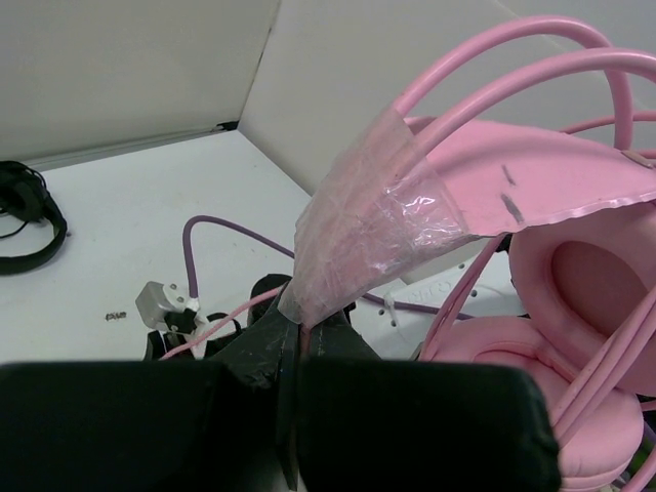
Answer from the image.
Operator: I'd like the distance from the camera to point (474, 211).
Robot: around 4.0 inches
Operator: In this picture, how far from the camera is point (646, 289)?
Robot: around 6.4 inches
Operator: Which has the lower depth value, point (332, 249) or point (166, 110)?
Robot: point (332, 249)
Operator: Compare point (456, 157) with point (517, 305): which one is closer to the camera?
Robot: point (456, 157)
Operator: What's the depth to point (240, 355)?
Robot: around 3.2 inches
Operator: Q: distance between point (517, 305) and point (456, 157)?
Robot: around 12.9 inches
